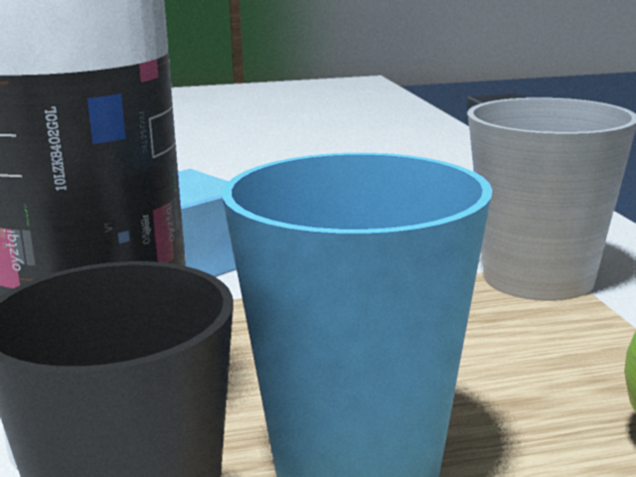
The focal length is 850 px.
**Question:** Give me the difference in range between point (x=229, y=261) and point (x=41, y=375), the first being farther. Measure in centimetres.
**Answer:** About 28.5 cm

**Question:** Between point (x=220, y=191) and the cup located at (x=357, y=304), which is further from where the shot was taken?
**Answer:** Point (x=220, y=191)

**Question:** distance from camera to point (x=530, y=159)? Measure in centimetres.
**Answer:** About 41.6 cm

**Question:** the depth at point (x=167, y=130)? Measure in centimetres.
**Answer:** About 29.4 cm

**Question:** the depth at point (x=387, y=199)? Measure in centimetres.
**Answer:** About 32.2 cm

